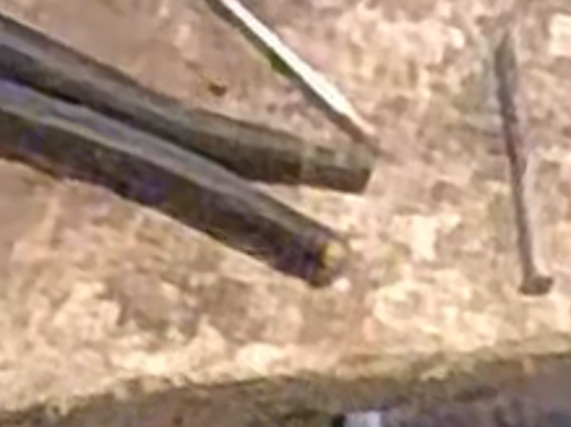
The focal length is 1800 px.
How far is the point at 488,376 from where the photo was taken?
458 mm

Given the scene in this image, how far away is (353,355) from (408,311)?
0.02 m

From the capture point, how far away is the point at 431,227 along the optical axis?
470 millimetres

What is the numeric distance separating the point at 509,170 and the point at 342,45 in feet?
0.18

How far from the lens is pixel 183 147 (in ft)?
1.49

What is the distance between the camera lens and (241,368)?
443mm

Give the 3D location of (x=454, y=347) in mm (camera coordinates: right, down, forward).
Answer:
(42, 33, 455)

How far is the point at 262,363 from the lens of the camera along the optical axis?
1.460ft

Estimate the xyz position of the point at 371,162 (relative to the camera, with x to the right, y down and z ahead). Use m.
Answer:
(0.022, -0.013, 0.478)

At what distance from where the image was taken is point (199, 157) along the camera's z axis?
1.488ft

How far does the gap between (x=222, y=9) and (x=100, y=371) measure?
0.359 ft

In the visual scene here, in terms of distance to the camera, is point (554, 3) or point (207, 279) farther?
point (554, 3)

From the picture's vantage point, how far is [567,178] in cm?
48.3

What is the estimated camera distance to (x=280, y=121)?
0.48 meters

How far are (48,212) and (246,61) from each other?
7.0 cm

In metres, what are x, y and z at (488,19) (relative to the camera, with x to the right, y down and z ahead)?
(0.055, -0.053, 0.501)

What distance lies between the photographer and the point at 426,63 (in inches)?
19.43

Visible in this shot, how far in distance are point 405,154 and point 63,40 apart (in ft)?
0.31

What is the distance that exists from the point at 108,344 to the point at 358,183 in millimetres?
80
